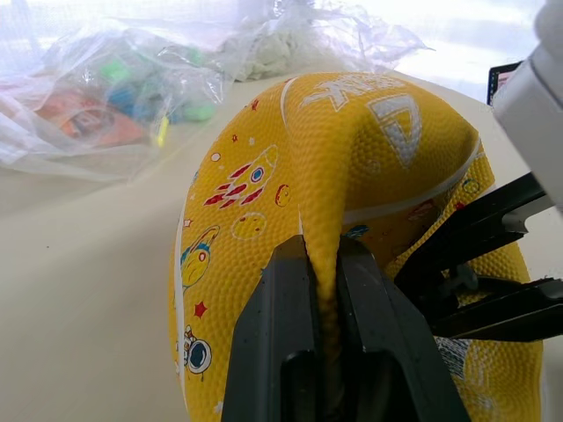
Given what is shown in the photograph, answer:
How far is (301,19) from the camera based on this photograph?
554mm

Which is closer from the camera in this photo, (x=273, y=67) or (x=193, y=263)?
(x=193, y=263)

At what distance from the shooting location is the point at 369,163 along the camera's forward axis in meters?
0.087

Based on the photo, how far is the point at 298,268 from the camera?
72 mm

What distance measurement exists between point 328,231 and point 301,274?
11 mm

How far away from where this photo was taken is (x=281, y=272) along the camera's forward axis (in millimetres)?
71

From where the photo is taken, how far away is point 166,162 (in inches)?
12.94

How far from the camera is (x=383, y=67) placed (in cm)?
56.3

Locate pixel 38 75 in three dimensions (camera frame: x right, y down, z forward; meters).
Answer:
(-0.283, -0.157, 0.397)

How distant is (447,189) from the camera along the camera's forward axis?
0.116 m

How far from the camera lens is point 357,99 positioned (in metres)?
0.088

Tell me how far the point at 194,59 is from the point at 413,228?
384 mm

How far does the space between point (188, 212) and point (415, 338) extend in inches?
4.49

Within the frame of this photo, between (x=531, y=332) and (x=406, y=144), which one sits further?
(x=531, y=332)

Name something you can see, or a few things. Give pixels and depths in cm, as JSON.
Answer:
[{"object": "ball", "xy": [351, 149], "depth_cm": 8.1}]

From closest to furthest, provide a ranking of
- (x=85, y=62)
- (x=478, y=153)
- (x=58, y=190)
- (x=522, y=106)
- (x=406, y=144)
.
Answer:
(x=522, y=106) < (x=406, y=144) < (x=478, y=153) < (x=58, y=190) < (x=85, y=62)

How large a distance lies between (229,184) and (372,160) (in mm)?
68

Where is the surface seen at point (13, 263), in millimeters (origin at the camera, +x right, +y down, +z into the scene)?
(-180, 35, 229)
